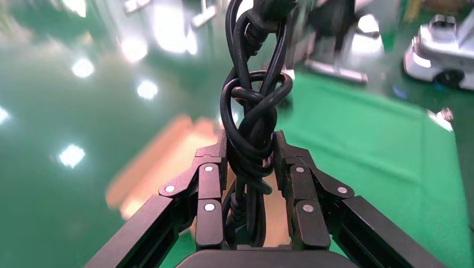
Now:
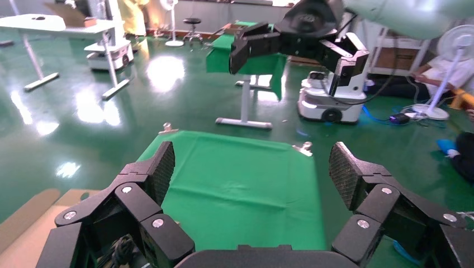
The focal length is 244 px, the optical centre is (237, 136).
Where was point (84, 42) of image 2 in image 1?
out of view
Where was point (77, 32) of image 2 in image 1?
out of view
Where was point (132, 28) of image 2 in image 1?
out of view
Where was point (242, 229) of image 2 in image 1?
[372, 195]
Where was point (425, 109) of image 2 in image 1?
out of view
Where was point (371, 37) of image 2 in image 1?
out of view
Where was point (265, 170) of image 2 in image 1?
[395, 135]
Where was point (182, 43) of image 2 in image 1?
out of view
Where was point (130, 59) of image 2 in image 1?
out of view
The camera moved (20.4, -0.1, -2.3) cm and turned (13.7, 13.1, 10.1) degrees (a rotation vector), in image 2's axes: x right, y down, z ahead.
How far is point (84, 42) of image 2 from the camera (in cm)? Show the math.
Same point in image 1: out of view, so can't triangulate
Estimated depth: about 425.8 cm
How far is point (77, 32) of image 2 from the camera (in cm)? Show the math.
Same point in image 1: out of view, so can't triangulate
Estimated depth: about 230.4 cm
